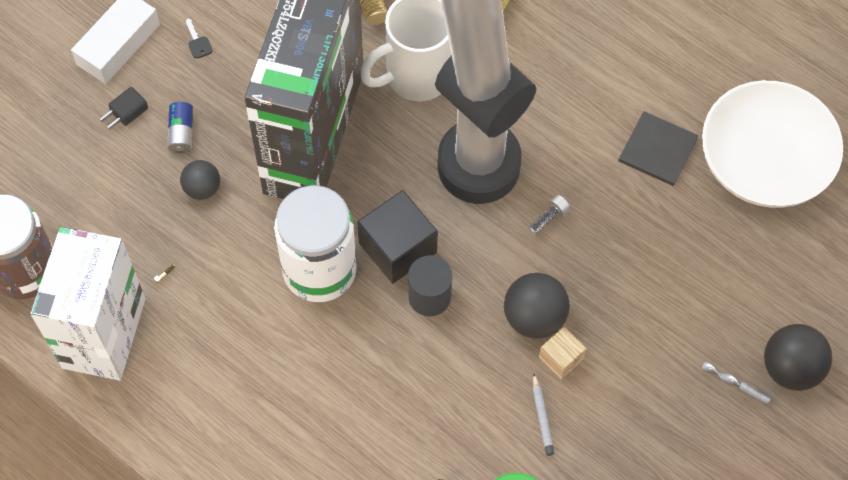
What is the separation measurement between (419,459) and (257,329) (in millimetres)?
216

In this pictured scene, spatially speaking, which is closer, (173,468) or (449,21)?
(449,21)

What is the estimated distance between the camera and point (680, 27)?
183.3 centimetres

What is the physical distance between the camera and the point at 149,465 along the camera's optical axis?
5.333 feet

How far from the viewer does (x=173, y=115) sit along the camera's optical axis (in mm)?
1756

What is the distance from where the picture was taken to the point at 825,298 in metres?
1.703

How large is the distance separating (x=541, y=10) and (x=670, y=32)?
5.74 inches

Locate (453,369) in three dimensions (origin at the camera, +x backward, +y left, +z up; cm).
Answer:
(-166.8, -3.0, -13.2)

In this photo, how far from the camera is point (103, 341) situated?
1.564 meters

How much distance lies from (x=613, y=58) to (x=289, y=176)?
395 mm

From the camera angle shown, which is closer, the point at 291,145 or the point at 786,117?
the point at 291,145

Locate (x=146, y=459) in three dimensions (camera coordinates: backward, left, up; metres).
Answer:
(-1.628, 0.275, -0.218)

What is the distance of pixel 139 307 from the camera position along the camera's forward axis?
1678 mm

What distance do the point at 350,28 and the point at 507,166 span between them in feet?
0.727

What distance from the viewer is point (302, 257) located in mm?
1594

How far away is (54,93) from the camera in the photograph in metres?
1.793

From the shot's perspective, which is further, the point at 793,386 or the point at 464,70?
the point at 793,386

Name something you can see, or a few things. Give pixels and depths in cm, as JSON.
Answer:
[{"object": "bolt", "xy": [554, 210], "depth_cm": 172.3}, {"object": "cube", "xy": [562, 352], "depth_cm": 164.2}]
